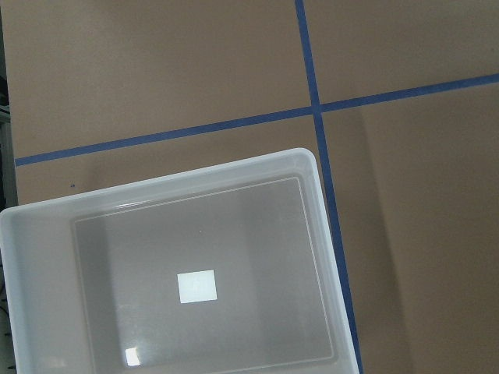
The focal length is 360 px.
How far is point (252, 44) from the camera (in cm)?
44.6
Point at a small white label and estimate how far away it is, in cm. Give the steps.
Position in the image: (196, 287)
Endpoints: (179, 289), (215, 284)
Apparent size = sqrt((215 - 179)^2 + (289 - 284)^2) = 36 px
True size ≈ 4.5 cm
Depth = focal length * true size / apparent size = 360 * 4.5 / 36 = 45.0 cm
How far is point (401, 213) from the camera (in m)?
0.41
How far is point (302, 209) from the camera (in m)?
0.43
